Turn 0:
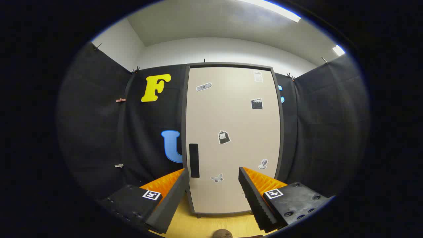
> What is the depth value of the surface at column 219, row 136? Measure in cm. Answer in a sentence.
Measured from the camera, the surface at column 219, row 136 is 36.6 cm away.
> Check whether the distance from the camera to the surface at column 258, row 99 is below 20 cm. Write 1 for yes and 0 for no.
0
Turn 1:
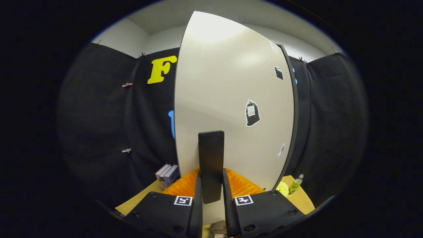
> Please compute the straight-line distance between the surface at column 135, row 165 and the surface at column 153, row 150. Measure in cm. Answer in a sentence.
Between the surface at column 135, row 165 and the surface at column 153, row 150, the distance is 34.0 cm.
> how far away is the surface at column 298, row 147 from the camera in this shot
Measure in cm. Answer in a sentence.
The surface at column 298, row 147 sits 83.1 cm from the camera.
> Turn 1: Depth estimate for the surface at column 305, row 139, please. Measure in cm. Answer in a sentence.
Measured from the camera, the surface at column 305, row 139 is 81.1 cm away.
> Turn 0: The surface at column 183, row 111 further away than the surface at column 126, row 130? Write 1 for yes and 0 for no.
0
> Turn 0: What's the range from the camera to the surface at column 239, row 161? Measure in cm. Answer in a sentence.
The camera sees the surface at column 239, row 161 at a depth of 35.4 cm.
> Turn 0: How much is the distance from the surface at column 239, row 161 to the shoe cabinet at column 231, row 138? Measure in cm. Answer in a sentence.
As the crow flies, the surface at column 239, row 161 to the shoe cabinet at column 231, row 138 is 9.8 cm.
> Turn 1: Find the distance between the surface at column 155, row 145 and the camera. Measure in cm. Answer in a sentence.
The surface at column 155, row 145 appears at a camera distance of 79.5 cm.
